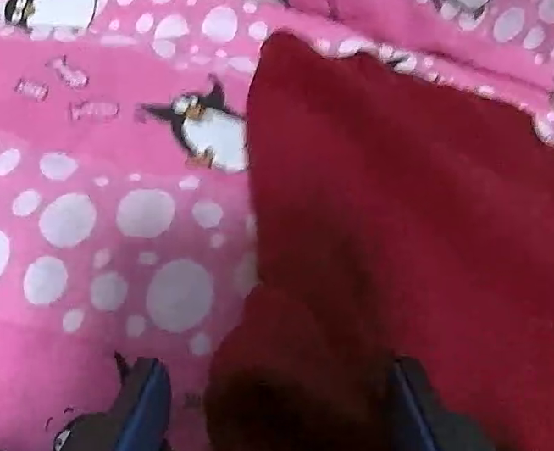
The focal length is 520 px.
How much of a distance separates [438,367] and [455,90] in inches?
6.66

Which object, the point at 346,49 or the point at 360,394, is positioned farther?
the point at 346,49

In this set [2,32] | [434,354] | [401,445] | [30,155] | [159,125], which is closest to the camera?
[401,445]

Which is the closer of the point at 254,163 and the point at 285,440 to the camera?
the point at 285,440

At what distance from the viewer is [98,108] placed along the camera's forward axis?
19.0 centimetres

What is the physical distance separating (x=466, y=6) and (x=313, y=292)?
0.203m

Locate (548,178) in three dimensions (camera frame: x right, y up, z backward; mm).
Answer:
(134, 24, -232)

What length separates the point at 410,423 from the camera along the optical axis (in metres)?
0.095

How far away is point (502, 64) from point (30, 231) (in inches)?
10.43

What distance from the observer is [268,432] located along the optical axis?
0.387 feet

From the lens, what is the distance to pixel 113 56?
0.216 metres

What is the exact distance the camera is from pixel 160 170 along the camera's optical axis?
0.587 ft

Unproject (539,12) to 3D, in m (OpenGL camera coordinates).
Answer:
(0.152, 0.125, -0.258)

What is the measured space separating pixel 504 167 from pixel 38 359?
0.663ft

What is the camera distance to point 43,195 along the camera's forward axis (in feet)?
0.512

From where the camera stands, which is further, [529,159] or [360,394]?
[529,159]

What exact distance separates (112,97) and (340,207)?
10.3 centimetres

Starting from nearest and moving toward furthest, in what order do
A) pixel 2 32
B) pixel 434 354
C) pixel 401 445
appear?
pixel 401 445
pixel 434 354
pixel 2 32

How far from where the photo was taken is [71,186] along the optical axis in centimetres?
16.3

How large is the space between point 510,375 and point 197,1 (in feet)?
0.747

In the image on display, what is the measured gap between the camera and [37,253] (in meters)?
0.142

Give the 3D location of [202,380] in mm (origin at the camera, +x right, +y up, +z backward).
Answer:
(-20, -41, -132)

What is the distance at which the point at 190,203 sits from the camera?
0.172m
